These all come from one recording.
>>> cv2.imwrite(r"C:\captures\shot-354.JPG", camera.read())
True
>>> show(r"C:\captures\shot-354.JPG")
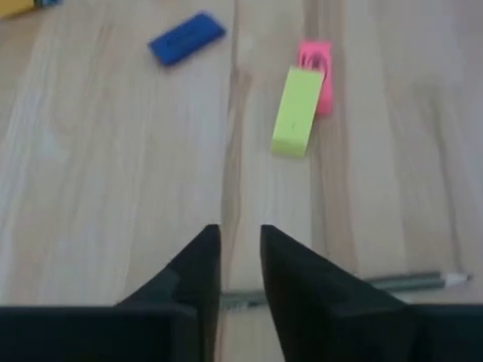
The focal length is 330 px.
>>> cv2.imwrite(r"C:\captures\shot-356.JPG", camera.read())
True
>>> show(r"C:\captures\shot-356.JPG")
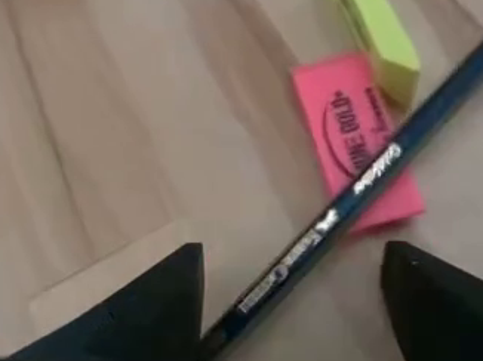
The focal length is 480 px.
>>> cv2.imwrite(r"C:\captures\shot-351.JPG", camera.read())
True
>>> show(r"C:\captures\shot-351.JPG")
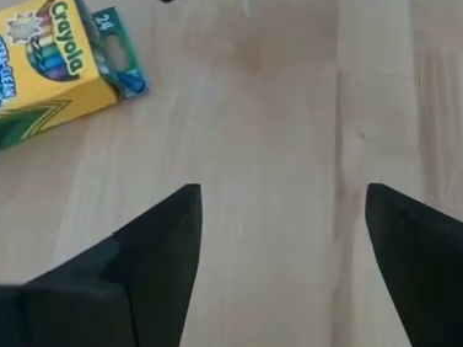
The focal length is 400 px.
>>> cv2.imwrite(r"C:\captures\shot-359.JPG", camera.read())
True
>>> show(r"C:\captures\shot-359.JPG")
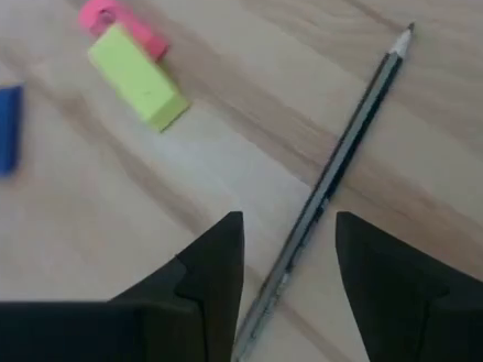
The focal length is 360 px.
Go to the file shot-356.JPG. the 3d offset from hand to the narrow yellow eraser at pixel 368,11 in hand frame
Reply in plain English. You'd move 0.7 inches to the right, 2.1 inches up and 1.2 inches forward.
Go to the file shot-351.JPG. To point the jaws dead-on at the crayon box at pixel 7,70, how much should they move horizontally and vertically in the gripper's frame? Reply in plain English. I'd say 5.5 inches to the left and 0.6 inches up.
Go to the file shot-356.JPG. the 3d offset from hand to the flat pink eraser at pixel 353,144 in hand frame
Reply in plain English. You'd move 0.6 inches to the right, 0.8 inches up and 0.8 inches forward.
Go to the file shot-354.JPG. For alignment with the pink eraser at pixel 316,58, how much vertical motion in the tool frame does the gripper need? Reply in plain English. The pink eraser at pixel 316,58 is 2.3 inches up.
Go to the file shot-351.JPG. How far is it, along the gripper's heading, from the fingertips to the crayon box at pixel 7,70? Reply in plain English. Close to 4.4 inches.
